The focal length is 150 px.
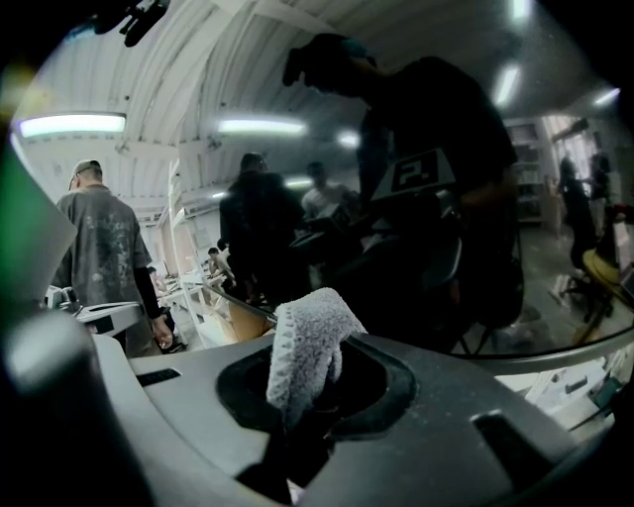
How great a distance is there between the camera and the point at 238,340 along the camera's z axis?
2.361 feet

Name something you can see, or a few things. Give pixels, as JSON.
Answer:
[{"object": "bunched cloth", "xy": [305, 341]}]
